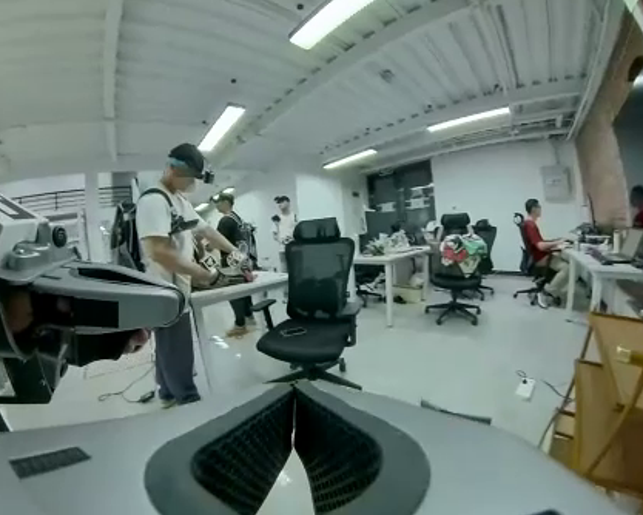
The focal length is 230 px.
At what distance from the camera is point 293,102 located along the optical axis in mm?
2666

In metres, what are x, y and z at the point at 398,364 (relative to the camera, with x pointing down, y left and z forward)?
(0.859, -0.640, 1.772)

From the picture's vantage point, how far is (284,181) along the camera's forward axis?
16.261ft

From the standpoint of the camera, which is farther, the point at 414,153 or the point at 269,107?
the point at 414,153

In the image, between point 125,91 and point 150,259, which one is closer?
point 150,259

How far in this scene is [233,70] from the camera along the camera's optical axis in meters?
2.078

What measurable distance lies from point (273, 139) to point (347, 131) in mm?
1395

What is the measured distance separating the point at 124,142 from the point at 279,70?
2.657 metres

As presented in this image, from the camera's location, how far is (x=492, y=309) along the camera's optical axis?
2.697 metres

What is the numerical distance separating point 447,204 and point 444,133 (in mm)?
1657

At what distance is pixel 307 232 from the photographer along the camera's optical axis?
173.2 cm

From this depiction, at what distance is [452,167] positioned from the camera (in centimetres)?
495.5

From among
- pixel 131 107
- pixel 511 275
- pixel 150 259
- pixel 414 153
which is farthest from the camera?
pixel 414 153

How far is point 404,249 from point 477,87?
257.7 centimetres

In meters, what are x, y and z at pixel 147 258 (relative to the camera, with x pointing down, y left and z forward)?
(-0.004, 0.860, 0.979)

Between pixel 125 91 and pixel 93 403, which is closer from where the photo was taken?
pixel 93 403

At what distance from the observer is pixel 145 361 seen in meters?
1.854

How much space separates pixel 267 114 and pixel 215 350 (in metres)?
3.192

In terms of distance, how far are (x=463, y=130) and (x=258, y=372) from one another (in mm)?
5128

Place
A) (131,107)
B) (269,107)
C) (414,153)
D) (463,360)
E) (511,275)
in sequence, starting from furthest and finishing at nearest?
(414,153) > (511,275) > (269,107) > (131,107) > (463,360)

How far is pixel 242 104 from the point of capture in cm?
276.2

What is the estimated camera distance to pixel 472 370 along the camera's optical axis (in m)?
1.540

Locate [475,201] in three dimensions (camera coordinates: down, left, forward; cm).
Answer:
(-124.0, -338.3, 469.3)
